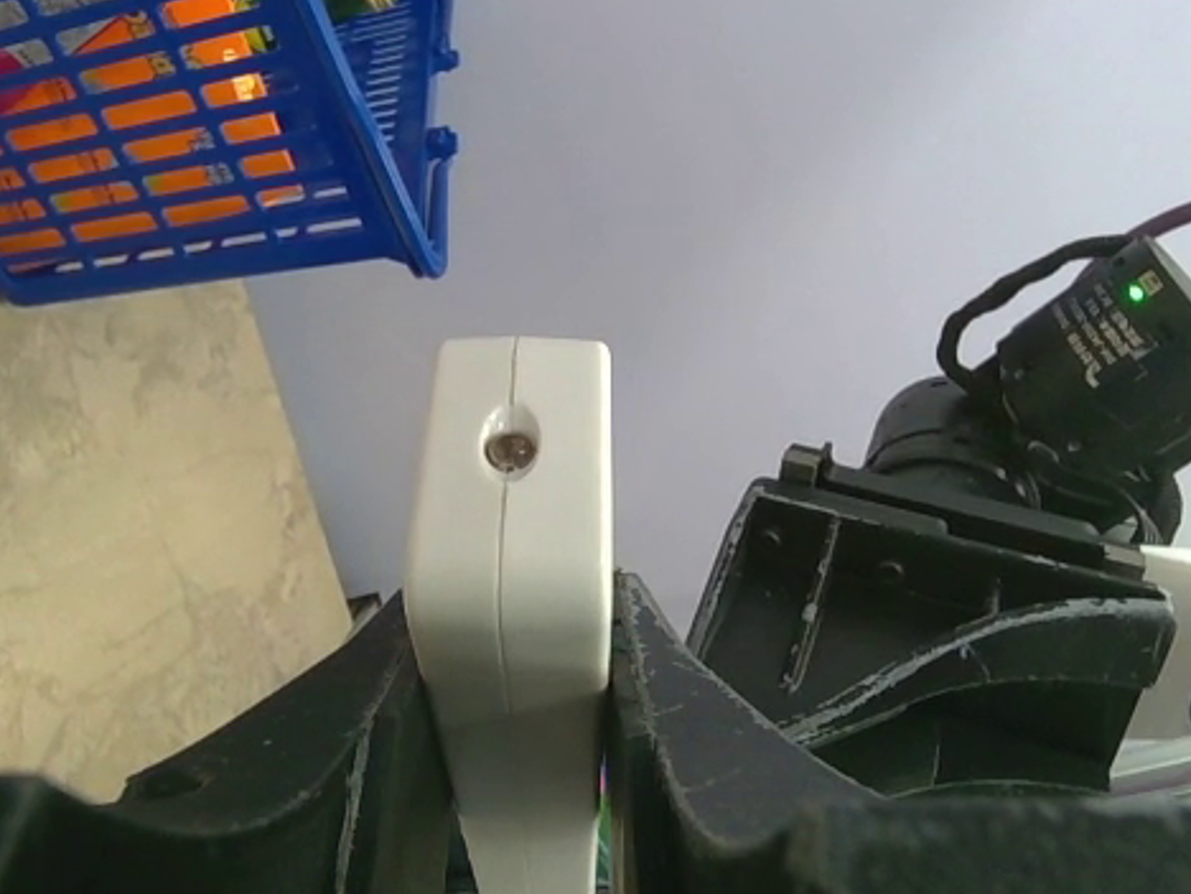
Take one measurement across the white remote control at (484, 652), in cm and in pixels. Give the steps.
Actual span: about 1.9 cm
Opposite edges: (416, 652), (609, 652)
Apparent span = 609 - 416 = 193 px
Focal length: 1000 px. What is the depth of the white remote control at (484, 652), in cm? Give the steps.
Depth = focal length * actual span / apparent span = 1000 * 1.9 / 193 = 9.8 cm
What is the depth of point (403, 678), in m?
0.097
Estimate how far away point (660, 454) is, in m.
0.794
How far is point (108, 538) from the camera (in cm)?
49.8
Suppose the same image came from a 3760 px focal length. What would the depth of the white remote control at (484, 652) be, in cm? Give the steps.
Depth = focal length * actual span / apparent span = 3760 * 1.9 / 193 = 37.0 cm
